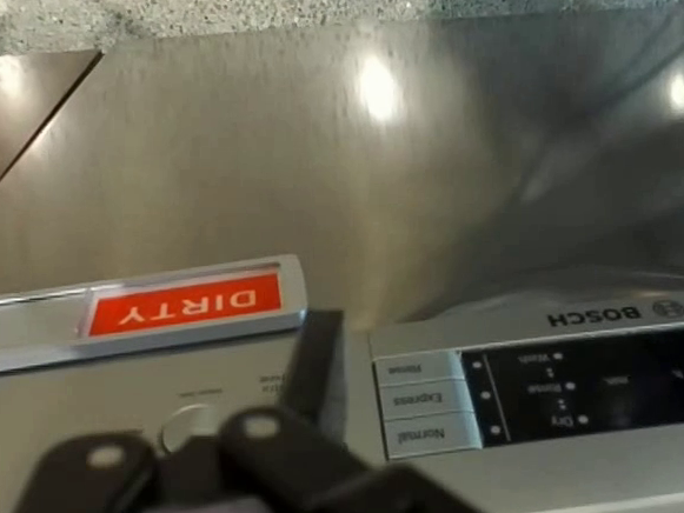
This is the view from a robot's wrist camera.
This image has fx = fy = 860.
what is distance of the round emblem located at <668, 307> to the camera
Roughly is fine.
12 inches

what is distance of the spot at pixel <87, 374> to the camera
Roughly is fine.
12 inches

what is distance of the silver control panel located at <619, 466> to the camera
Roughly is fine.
10 inches

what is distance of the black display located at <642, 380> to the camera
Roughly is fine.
11 inches

